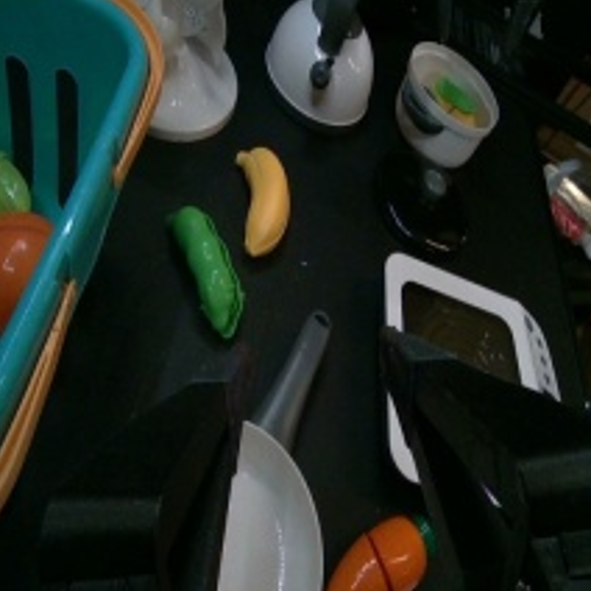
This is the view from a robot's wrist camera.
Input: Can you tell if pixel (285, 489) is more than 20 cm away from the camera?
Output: yes
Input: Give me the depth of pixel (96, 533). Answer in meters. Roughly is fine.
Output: 0.07 m
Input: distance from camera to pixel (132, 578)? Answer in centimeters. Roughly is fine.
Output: 7 cm
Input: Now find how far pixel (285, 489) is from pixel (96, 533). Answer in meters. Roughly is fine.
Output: 0.21 m
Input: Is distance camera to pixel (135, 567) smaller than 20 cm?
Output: yes
